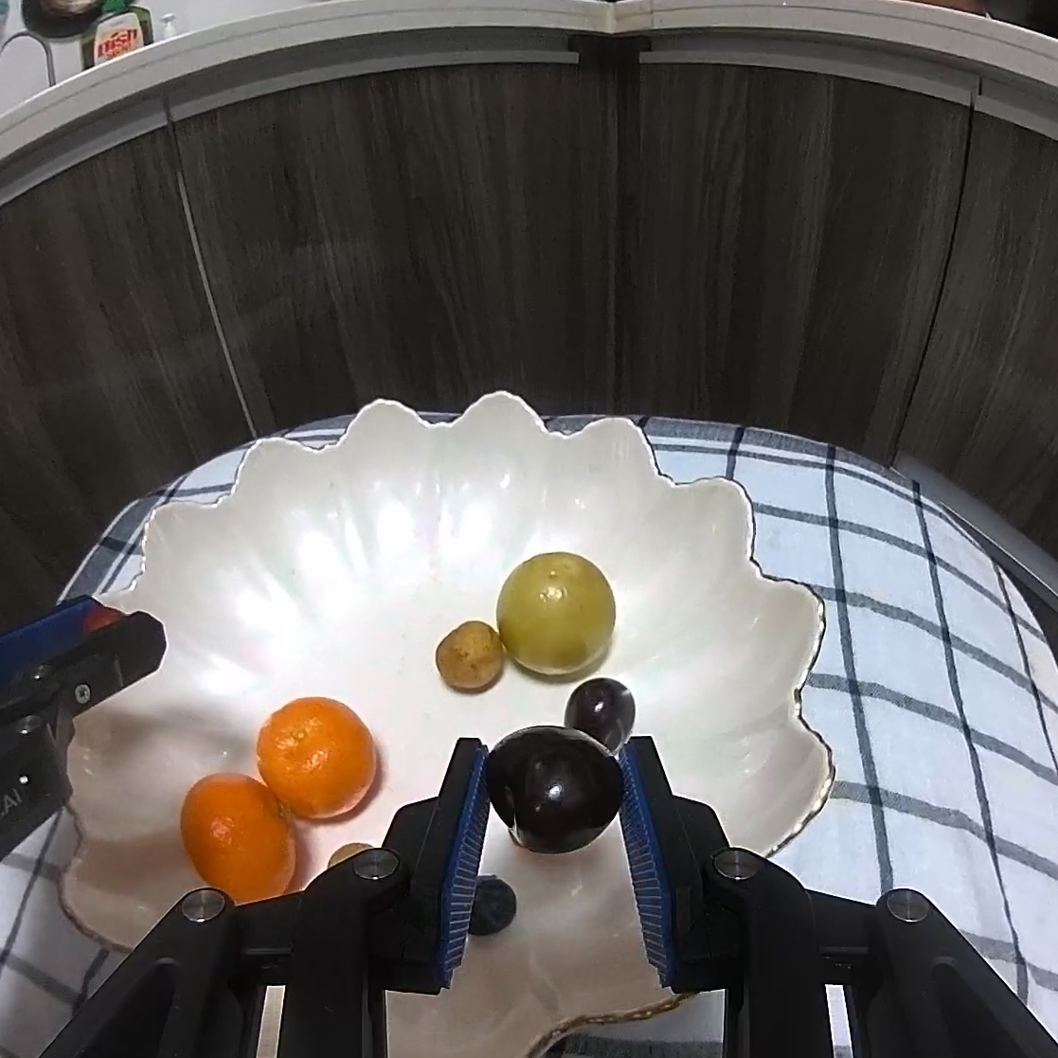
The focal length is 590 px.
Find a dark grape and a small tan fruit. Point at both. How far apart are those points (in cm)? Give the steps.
Dark grape: pixel (600, 708), depth: about 20.1 cm
Small tan fruit: pixel (468, 656), depth: about 21.9 cm
Offset across the image: about 5.1 cm
Depth offset = 21.9 - 20.1 = 1.8 cm
Total distance = sqrt(offset across the image^2 + depth offset^2) = sqrt(5.1^2 + 1.8^2) = 5.4 cm
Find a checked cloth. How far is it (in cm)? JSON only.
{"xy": [905, 665], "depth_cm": 23.5}
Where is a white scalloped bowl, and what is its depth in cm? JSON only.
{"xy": [355, 550], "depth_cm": 27.5}
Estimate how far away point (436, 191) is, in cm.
43.6
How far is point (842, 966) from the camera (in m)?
0.062
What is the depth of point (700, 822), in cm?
9.0
